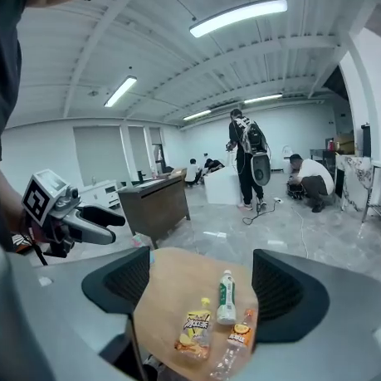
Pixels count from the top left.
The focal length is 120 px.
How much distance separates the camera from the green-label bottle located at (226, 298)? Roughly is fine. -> Around 0.3 m.
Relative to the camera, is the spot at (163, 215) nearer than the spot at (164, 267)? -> No.
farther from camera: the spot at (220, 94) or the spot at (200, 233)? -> The spot at (220, 94).
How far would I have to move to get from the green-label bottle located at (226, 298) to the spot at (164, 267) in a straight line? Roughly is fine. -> Around 0.4 m.
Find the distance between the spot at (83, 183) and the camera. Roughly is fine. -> Around 3.0 m.
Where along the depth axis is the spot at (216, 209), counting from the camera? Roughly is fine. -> Around 2.2 m.
